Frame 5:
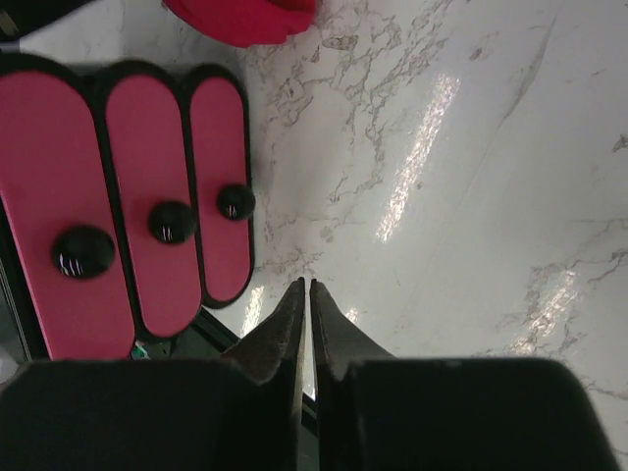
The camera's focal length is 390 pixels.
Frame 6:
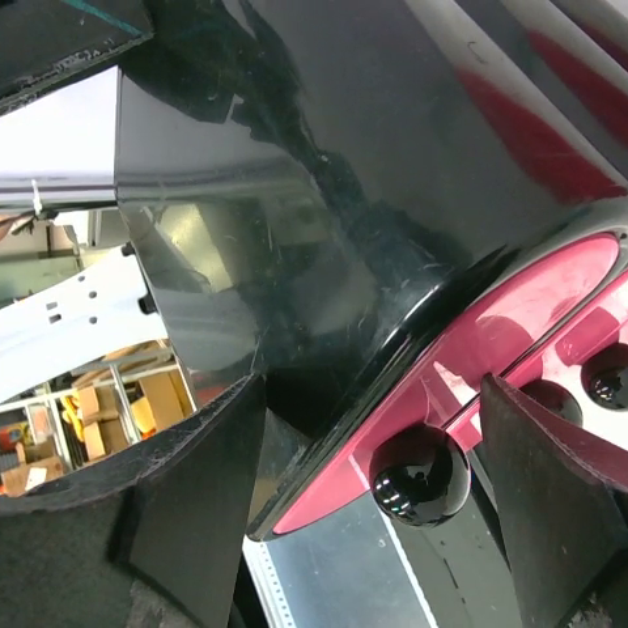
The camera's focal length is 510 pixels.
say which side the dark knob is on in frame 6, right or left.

Right.

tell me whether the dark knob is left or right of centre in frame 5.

Left.

